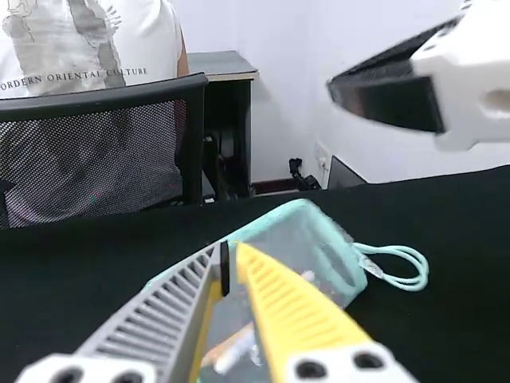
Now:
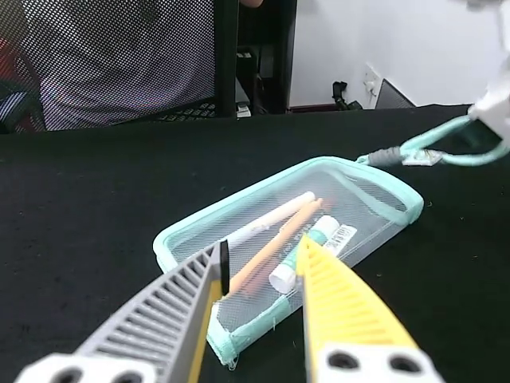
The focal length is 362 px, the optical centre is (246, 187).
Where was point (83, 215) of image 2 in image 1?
[64, 312]
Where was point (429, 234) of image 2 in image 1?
[373, 302]
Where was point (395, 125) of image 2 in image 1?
[339, 205]
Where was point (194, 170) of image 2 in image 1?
[167, 259]
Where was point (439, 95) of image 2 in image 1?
[382, 167]
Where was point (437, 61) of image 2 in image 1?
[376, 138]
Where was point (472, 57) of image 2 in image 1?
[404, 134]
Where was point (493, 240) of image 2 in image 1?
[426, 302]
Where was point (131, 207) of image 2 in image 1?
[109, 301]
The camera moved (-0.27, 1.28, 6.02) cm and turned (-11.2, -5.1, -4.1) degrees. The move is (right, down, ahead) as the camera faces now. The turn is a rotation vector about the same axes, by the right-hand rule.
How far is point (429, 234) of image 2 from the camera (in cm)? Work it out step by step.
In image 1: (373, 302)
Lens distortion: small
Without the rotation = (373, 302) rotated by (11.2, 5.1, 4.1) degrees = (398, 240)
Disparity in x = 398 - 429 = -31 px
Pixels from centre = 398 - 246 = 152 px
Depth = (focal length * move right - pixels from centre * move ahead) / disparity = (362 * (-0.27) - 152 * 6.02) / (-31) = (-97.74 - 915.04) / (-31) = -1012.78 / (-31) = 32.7 cm
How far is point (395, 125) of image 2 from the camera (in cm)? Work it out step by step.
In image 1: (339, 205)
Lens distortion: small
Without the rotation = (339, 205) rotated by (11.2, 5.1, 4.1) degrees = (376, 141)
Disparity in x = 376 - 395 = -19 px
Pixels from centre = 376 - 246 = 130 px
Depth = (focal length * move right - pixels from centre * move ahead) / disparity = (362 * (-0.27) - 130 * 6.02) / (-19) = (-97.74 - 782.6) / (-19) = -880.34 / (-19) = 46.3 cm
